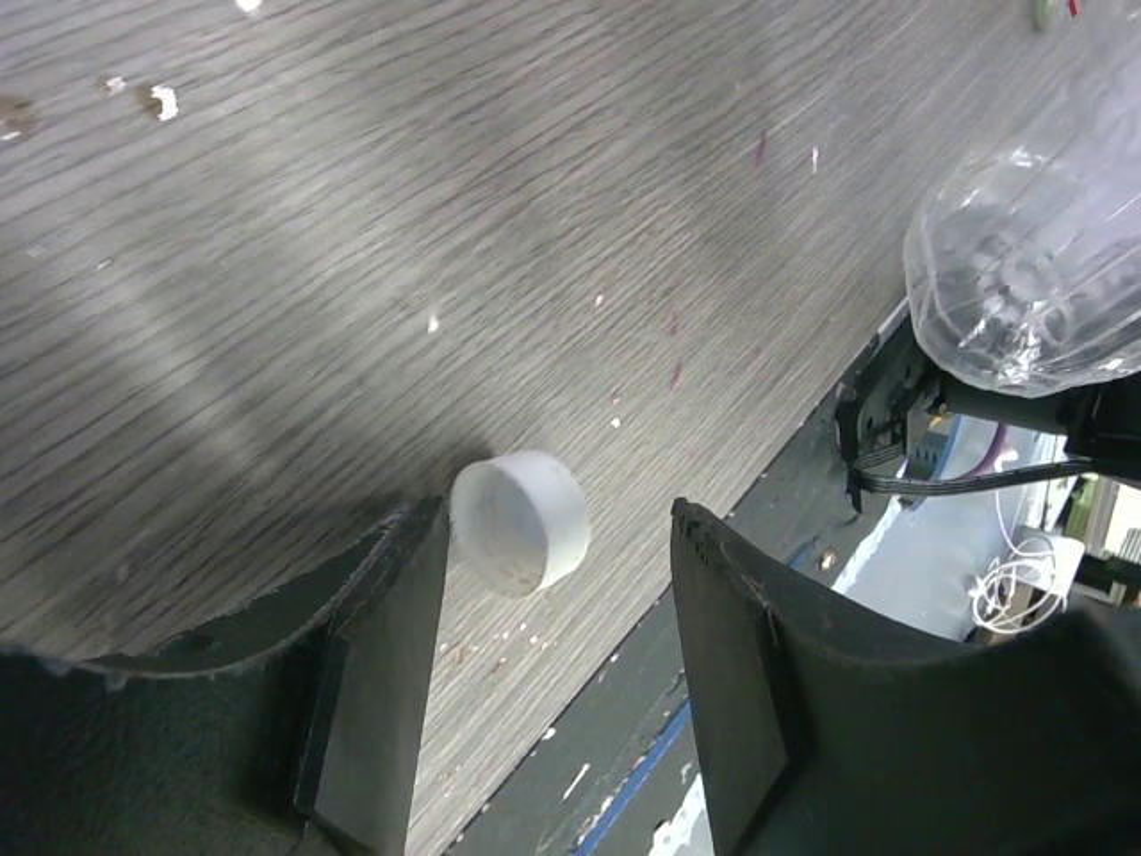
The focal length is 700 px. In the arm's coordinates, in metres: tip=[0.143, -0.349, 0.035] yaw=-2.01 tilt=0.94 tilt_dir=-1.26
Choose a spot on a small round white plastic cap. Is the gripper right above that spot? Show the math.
Small round white plastic cap: pixel (521, 526)
Spot straight below the gripper: (556, 517)
Gap right in the picture ≈ -0.007 m
Gap up in the picture ≈ -0.001 m
Picture right, in the arm's axes = (cos(yaw), sin(yaw)) = (cos(-2.01), sin(-2.01)) = (-0.425, -0.905)
Picture up, in the arm's axes = (-sin(yaw), cos(yaw)) = (0.905, -0.425)
Move = gap right · picture right + gap up · picture up = -0.007 · (-0.425, -0.905) + (-0.001) · (0.905, -0.425) = (0.002, 0.007) m
Goal = tip + move = (0.143, -0.349) + (0.002, 0.007) = (0.145, -0.342) m
Distance to move = √(0.002² + 0.007²) = 0.007 m
Lined up (within 0.02 m)? 0.007 < 0.02, so yes
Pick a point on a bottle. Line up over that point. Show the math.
Bottle: pixel (1024, 245)
Spot straight below the gripper: (556, 517)
Gap right in the picture ≈ 0.092 m
Gap up in the picture ≈ 0.055 m
Picture right, in the arm's axes = (cos(yaw), sin(yaw)) = (cos(-2.01), sin(-2.01)) = (-0.425, -0.905)
Picture up, in the arm's axes = (-sin(yaw), cos(yaw)) = (0.905, -0.425)
Move = gap right · picture right + gap up · picture up = 0.092 · (-0.425, -0.905) + 0.055 · (0.905, -0.425) = (0.011, -0.107) m
Goal = tip + move = (0.143, -0.349) + (0.011, -0.107) = (0.154, -0.456) m
Distance to move = √(0.011² + (-0.107)²) = 0.108 m
Lined up to begin with (within 0.02 m)? 0.108 ≥ 0.02, so no
